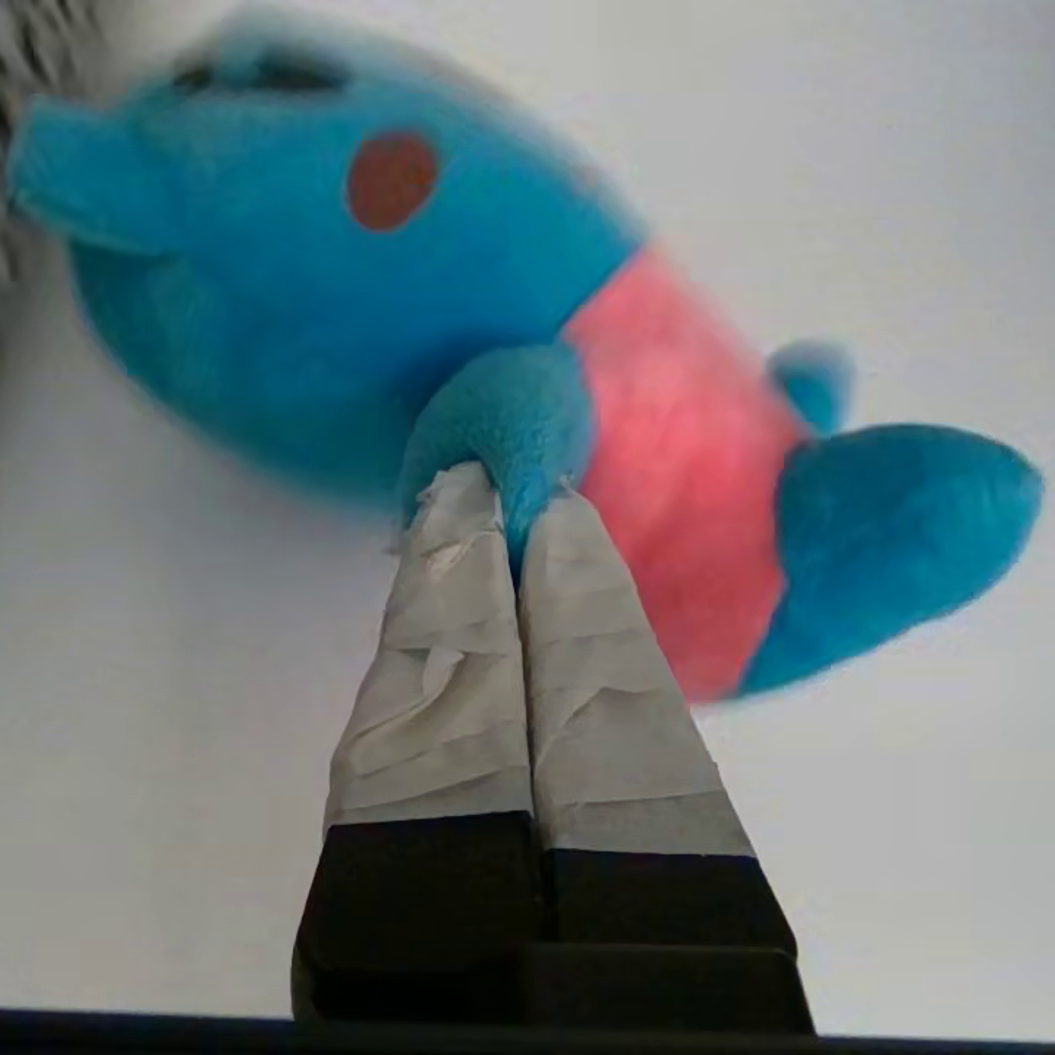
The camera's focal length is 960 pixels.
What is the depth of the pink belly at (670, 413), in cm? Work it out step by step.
Real span ≈ 6.1 cm
Endpoints: (607, 286), (771, 615)
Span in the image = sqrt((771 - 607)^2 + (615 - 286)^2) = 368 px
Depth = focal length * real span / span in the image = 960 * 6.1 / 368 = 15.9 cm
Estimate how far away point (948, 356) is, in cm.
32.6
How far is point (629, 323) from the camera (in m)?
0.16
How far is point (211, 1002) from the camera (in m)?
0.21
